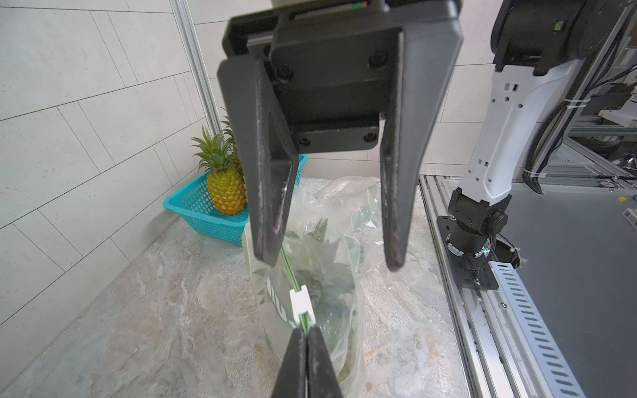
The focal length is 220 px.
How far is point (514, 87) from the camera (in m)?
0.289
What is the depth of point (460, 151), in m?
0.694
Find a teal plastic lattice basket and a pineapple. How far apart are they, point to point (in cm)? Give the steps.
Teal plastic lattice basket: at (189, 202), depth ~ 59.5 cm
Pineapple: at (220, 156), depth ~ 55.7 cm
Difference across the image ~ 14.4 cm
Depth difference = 59.5 - 55.7 = 3.8 cm
Total distance = sqrt(difference across the image**2 + depth difference**2) = sqrt(14.4**2 + 3.8**2) = 14.9 cm
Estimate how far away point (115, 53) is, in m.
0.489
